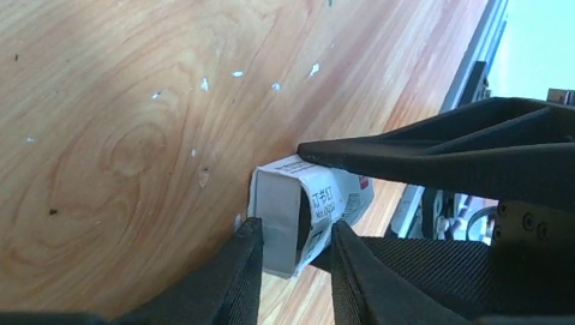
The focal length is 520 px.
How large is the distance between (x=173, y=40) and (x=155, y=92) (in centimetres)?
1.2

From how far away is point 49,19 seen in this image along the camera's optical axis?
0.083 metres

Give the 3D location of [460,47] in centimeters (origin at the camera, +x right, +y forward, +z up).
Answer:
(13.6, 40.3, 9.0)

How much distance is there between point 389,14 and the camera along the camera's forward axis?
0.235 metres

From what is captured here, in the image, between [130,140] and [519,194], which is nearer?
[130,140]

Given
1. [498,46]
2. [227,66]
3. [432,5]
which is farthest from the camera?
[498,46]

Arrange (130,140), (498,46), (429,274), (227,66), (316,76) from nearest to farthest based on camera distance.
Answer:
(130,140)
(227,66)
(429,274)
(316,76)
(498,46)

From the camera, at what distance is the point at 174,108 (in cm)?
11.4

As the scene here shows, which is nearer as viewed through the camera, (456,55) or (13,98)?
(13,98)

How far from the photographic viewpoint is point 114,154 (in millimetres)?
101

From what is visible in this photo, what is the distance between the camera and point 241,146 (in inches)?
5.59

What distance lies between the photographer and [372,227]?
0.891 feet

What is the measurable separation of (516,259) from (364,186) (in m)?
0.058

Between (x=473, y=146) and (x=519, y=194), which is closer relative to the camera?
(x=519, y=194)

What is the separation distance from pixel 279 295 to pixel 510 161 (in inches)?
3.58

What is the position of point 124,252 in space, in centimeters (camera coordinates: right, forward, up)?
(-3.4, 10.8, -1.9)

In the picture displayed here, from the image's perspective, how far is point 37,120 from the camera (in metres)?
0.085

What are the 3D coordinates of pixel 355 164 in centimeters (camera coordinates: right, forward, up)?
(2.0, 15.4, -0.1)

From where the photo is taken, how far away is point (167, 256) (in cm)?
12.1

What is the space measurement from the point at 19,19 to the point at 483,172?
112 mm

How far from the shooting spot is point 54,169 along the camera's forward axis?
0.089 m

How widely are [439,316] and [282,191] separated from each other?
0.242 ft

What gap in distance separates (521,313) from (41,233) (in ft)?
0.392
